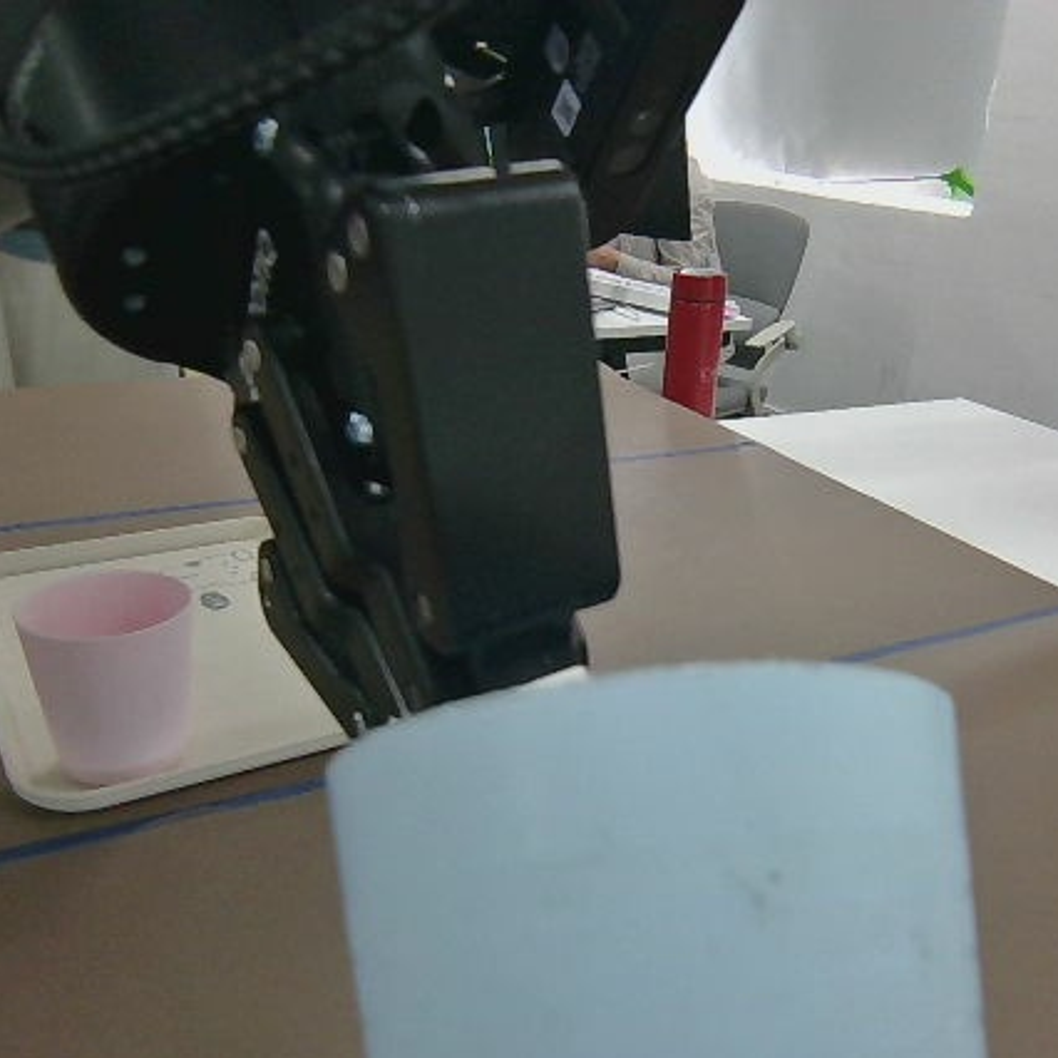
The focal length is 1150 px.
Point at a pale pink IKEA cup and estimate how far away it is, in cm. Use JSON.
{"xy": [122, 671], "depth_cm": 51.6}
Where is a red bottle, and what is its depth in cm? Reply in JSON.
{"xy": [696, 324], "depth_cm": 131.8}
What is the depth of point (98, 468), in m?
0.953
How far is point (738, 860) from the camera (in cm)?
10.4
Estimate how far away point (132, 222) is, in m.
0.168
